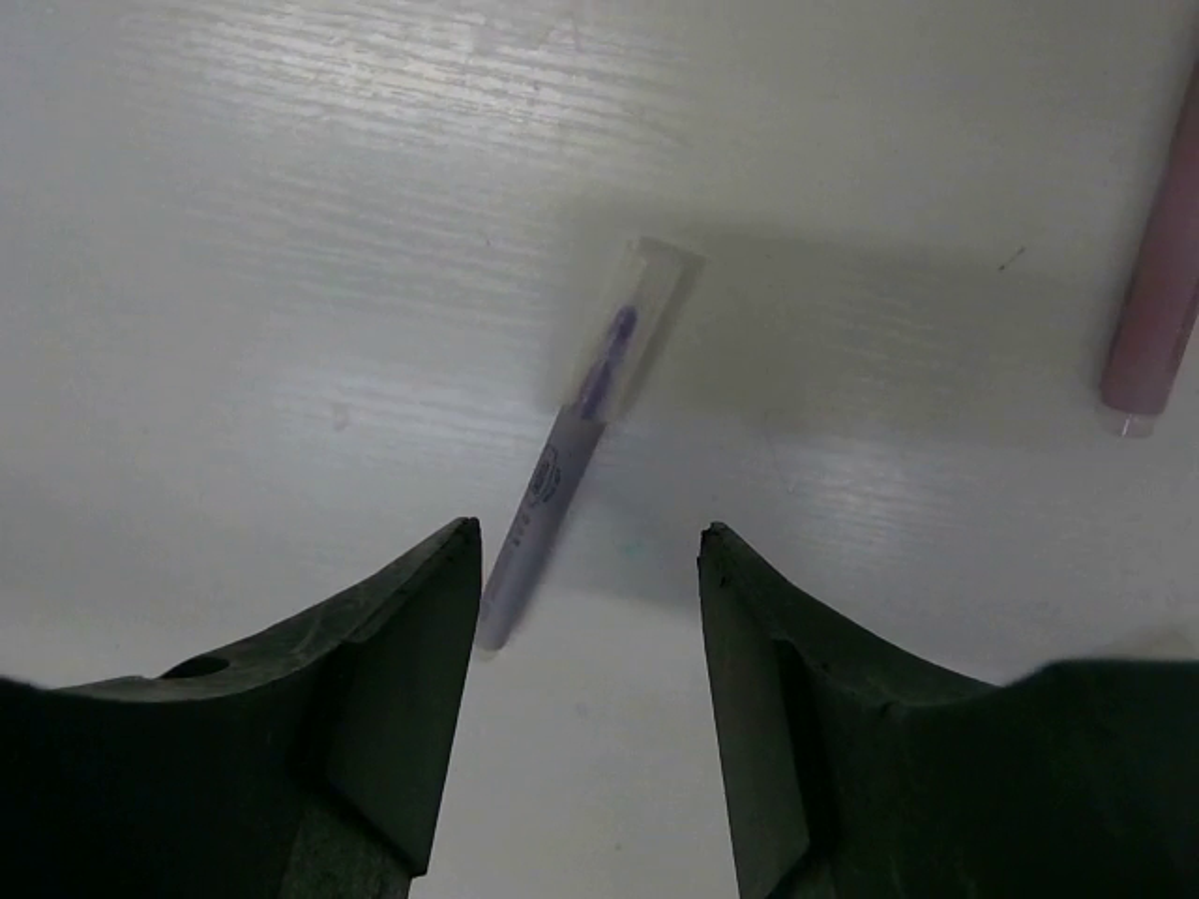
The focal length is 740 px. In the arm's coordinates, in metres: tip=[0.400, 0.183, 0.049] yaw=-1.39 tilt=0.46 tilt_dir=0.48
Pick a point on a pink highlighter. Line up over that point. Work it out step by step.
Pink highlighter: pixel (1164, 294)
Where the gripper would land: (612, 469)
Offset right in the image ≈ 0.108 m
Offset up in the image ≈ 0.047 m
Image right, in the arm's axes = (cos(yaw), sin(yaw)) = (cos(-1.39), sin(-1.39)) = (0.180, -0.984)
Image up, in the arm's axes = (-sin(yaw), cos(yaw)) = (0.984, 0.180)
Move = offset right × image right + offset up × image up = 0.108 × (0.180, -0.984) + 0.047 × (0.984, 0.180) = (0.066, -0.098) m
Target = tip + move = (0.400, 0.183) + (0.066, -0.098) = (0.466, 0.085) m
Length of the move = √(0.066² + (-0.098)²) = 0.118 m
Already lined up (within 0.02 m)? 0.118 ≥ 0.02, so no
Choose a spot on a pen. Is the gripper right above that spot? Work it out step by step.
Pen: pixel (660, 270)
Where the gripper would land: (612, 469)
Offset right in the image ≈ 0.011 m
Offset up in the image ≈ 0.048 m
Image right, in the arm's axes = (cos(yaw), sin(yaw)) = (cos(-1.39), sin(-1.39)) = (0.180, -0.984)
Image up, in the arm's axes = (-sin(yaw), cos(yaw)) = (0.984, 0.180)
Move = offset right × image right + offset up × image up = 0.011 × (0.180, -0.984) + 0.048 × (0.984, 0.180) = (0.049, -0.002) m
Target = tip + move = (0.400, 0.183) + (0.049, -0.002) = (0.449, 0.181) m
Length of the move = √(0.049² + (-0.002)²) = 0.049 m
Lined up (within 0.02 m)? 0.049 ≥ 0.02, so no
